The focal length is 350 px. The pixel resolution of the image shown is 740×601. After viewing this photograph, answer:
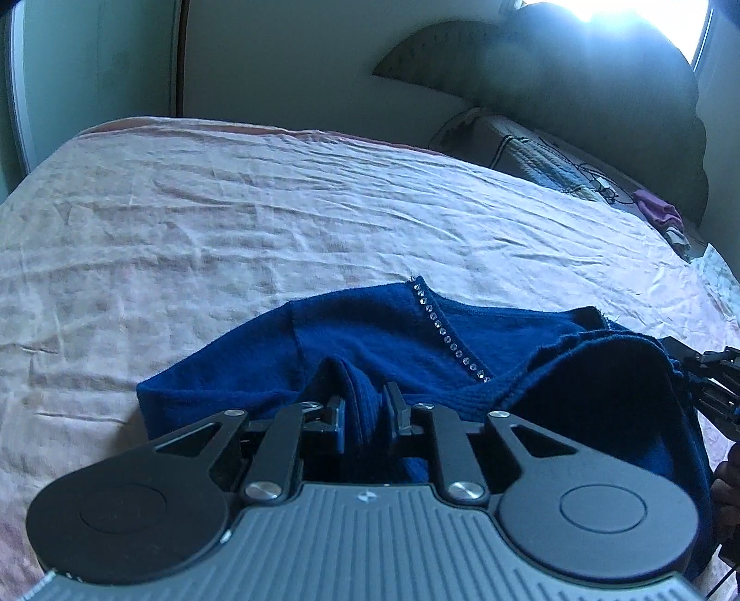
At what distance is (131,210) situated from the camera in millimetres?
250

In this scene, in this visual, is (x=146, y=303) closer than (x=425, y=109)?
Yes

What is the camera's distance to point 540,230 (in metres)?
0.397

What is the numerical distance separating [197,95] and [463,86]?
39.51 inches

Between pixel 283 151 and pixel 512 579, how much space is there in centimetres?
42.8

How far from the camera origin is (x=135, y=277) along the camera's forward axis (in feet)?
0.678

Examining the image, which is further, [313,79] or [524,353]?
[313,79]

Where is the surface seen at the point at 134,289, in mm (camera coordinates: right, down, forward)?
(-159, -14, 200)

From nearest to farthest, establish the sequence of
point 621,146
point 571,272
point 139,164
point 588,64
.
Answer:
point 139,164
point 571,272
point 588,64
point 621,146

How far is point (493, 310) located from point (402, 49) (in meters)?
1.133

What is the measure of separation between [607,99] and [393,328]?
5.086ft

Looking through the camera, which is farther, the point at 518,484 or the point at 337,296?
the point at 337,296

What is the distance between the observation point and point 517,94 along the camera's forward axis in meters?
1.040

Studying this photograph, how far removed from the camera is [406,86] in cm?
105.3

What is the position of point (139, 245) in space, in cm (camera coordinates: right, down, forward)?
(-17.8, -5.1, 22.7)

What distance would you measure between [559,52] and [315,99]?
0.969 m

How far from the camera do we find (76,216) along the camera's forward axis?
0.229 metres

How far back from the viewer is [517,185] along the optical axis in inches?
19.02

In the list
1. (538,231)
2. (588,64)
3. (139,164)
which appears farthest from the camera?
(588,64)

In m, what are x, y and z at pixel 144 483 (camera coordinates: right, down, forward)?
(-0.047, 0.036, 0.055)

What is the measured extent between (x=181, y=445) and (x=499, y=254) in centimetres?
32.9

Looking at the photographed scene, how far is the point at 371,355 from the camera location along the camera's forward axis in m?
0.207

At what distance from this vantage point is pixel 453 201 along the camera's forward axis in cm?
38.1
